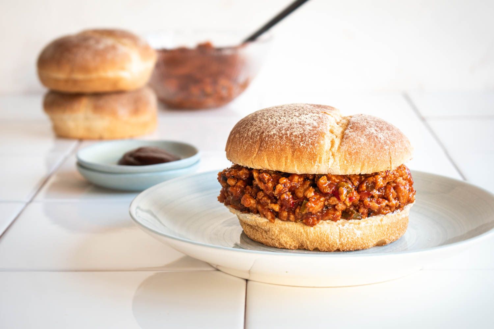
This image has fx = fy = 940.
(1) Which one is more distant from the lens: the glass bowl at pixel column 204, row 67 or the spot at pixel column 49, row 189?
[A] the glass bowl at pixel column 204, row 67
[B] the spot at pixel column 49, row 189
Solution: A
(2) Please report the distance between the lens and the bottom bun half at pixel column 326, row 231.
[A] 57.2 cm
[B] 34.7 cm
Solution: A
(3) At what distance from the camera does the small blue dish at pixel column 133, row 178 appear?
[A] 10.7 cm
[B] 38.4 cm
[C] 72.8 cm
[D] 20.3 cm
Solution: C
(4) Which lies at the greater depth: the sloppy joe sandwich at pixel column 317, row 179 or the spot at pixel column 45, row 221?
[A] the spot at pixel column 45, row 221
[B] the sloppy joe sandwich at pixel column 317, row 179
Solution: A
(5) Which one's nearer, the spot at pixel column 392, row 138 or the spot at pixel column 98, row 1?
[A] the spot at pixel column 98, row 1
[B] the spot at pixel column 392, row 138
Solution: B
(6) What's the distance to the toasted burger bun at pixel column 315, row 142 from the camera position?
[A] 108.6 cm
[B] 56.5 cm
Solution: B
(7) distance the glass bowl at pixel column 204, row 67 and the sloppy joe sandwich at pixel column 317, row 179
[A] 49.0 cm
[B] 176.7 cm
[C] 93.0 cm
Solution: A
